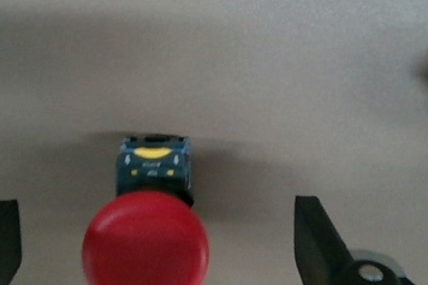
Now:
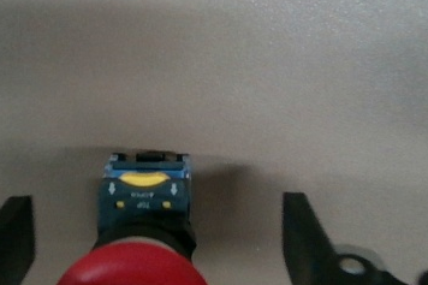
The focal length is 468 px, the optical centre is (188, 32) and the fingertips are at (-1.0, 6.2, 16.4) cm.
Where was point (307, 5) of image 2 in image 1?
[285, 13]
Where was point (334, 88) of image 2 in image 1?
[309, 81]
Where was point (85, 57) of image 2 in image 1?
[102, 57]
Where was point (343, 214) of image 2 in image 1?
[318, 187]
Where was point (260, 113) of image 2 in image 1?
[247, 102]
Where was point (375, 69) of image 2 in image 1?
[343, 65]
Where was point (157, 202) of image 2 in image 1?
[163, 170]
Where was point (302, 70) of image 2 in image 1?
[281, 66]
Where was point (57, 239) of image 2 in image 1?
[79, 210]
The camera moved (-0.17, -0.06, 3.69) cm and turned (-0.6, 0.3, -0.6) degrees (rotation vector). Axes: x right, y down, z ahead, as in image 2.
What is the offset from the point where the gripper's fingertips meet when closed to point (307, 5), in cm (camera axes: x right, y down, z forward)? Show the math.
Same point in image 1: (285, 13)
Lens distortion: small
Corrected for the turn = (285, 13) rotated by (0.6, -0.3, 0.6) degrees = (283, 9)
Shift in x = 283 - 307 = -24 px
Pixels from centre = 283 - 188 = 95 px
Depth = (focal length × move right - pixels from centre × move ahead) / shift = (468 × (-0.17) - 95 × 3.69) / (-24) = (-79.56 - 350.55) / (-24) = -430.11 / (-24) = 17.9 cm
Right of the camera = (x - centre x) × depth / focal length = (307 - 188) × 17.9 / 468 = 4.6 cm
Down from the camera = (y - centre y) × depth / focal length = (5 - 32) × 17.9 / 468 = -1.0 cm
Offset = (right, down, depth) - fingertips = (4.6, -1.0, 17.9) - (-1.0, 6.2, 16.4) = (5.6, -7.2, 1.5) cm
If I closed now, would that point be between the fingertips? no
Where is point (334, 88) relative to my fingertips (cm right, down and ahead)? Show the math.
Same point in image 1: (309, 81)
Lens distortion: small
Corrected for the turn = (309, 81) rotated by (0.6, -0.3, 0.6) degrees = (306, 77)
Shift in x = 306 - 334 = -28 px
Pixels from centre = 306 - 188 = 118 px
Depth = (focal length × move right - pixels from centre × move ahead) / shift = (468 × (-0.17) - 118 × 3.69) / (-28) = (-79.56 - 435.42) / (-28) = -514.98 / (-28) = 18.4 cm
Right of the camera = (x - centre x) × depth / focal length = (334 - 188) × 18.4 / 468 = 5.7 cm
Down from the camera = (y - centre y) × depth / focal length = (88 - 32) × 18.4 / 468 = 2.2 cm
Offset = (right, down, depth) - fingertips = (5.7, 2.2, 18.4) - (-1.0, 6.2, 16.4) = (6.7, -4.0, 2.0) cm
If I closed now, would that point be between the fingertips? no
